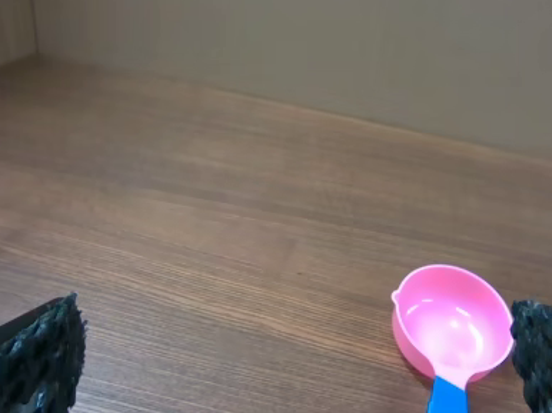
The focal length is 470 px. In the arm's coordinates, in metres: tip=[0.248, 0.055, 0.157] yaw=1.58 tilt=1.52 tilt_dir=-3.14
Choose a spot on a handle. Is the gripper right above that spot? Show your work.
Handle: pixel (448, 396)
Where the gripper would land: below the picture
Gap right in the picture ≈ 0.097 m
Gap up in the picture ≈ 0.089 m
Picture right, in the arm's axes = (cos(yaw), sin(yaw)) = (cos(1.58), sin(1.58)) = (-0.009, 1.000)
Picture up, in the arm's axes = (-sin(yaw), cos(yaw)) = (-1.000, -0.009)
Move = gap right × picture right + gap up × picture up = 0.097 × (-0.009, 1.000) + 0.089 × (-1.000, -0.009) = (-0.090, 0.096) m
Goal = tip + move = (0.248, 0.055) + (-0.090, 0.096) = (0.158, 0.151) m
Distance to move = √((-0.090)² + 0.096²) = 0.132 m
Lined up (within 0.02 m)? 0.132 ≥ 0.02, so no
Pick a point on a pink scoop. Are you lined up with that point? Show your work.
Pink scoop: pixel (452, 313)
Where the gripper would land: below the picture
Gap right in the picture ≈ 0.122 m
Gap up in the picture ≈ 0.162 m
Picture right, in the arm's axes = (cos(yaw), sin(yaw)) = (cos(1.58), sin(1.58)) = (-0.009, 1.000)
Picture up, in the arm's axes = (-sin(yaw), cos(yaw)) = (-1.000, -0.009)
Move = gap right × picture right + gap up × picture up = 0.122 × (-0.009, 1.000) + 0.162 × (-1.000, -0.009) = (-0.163, 0.121) m
Goal = tip + move = (0.248, 0.055) + (-0.163, 0.121) = (0.085, 0.176) m
Distance to move = √((-0.163)² + 0.121²) = 0.203 m
Lined up (within 0.02 m)? 0.203 ≥ 0.02, so no
